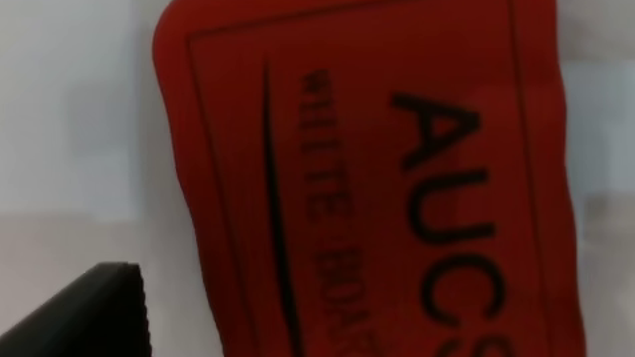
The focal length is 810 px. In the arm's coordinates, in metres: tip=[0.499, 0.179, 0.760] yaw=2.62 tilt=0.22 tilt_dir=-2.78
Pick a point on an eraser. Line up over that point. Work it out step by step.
Eraser: pixel (371, 176)
Where the gripper would land: (414, 283)
Gap right in the image ≈ -0.007 m
Gap up in the image ≈ 0.021 m
Image right, in the arm's axes = (cos(yaw), sin(yaw)) = (cos(2.62), sin(2.62)) = (-0.867, 0.498)
Image up, in the arm's axes = (-sin(yaw), cos(yaw)) = (-0.498, -0.867)
Move = gap right · image right + gap up · image up = -0.007 · (-0.867, 0.498) + 0.021 · (-0.498, -0.867) = (-0.004, -0.022) m
Target = tip + move = (0.499, 0.179) + (-0.004, -0.022) = (0.495, 0.157) m
Length of the move = √((-0.004)² + (-0.022)²) = 0.022 m
Lined up already (within 0.02 m)? 0.022 ≥ 0.02, so no
